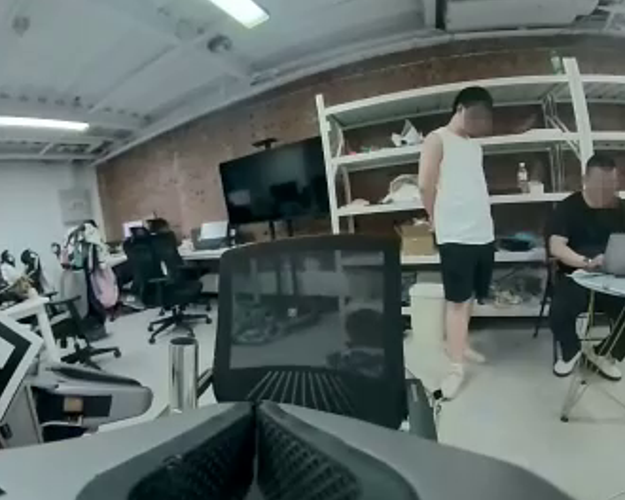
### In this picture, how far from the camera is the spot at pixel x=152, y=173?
approximately 157 inches

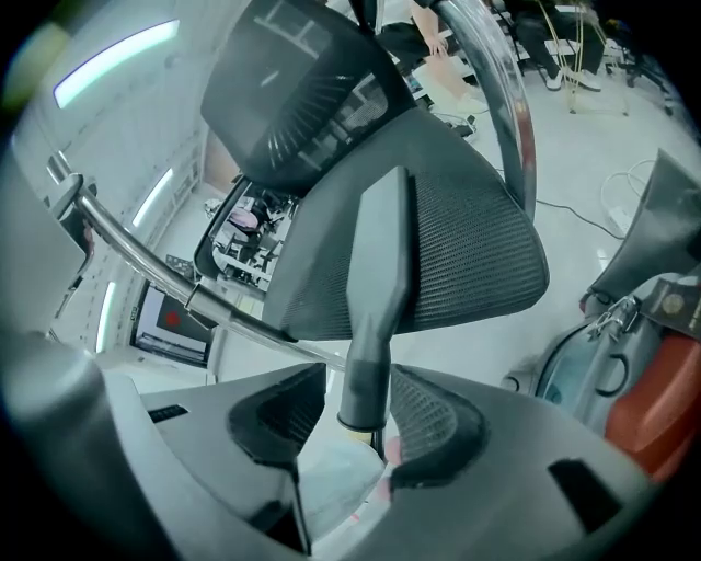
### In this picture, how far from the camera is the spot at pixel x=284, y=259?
approximately 15 inches

